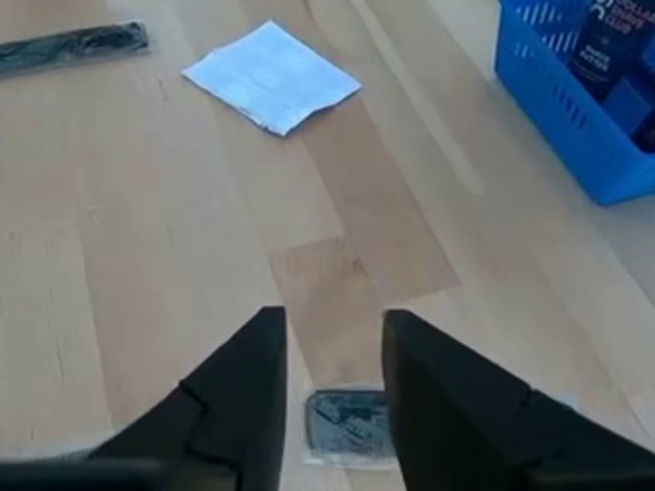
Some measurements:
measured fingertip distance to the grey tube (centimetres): 18.5
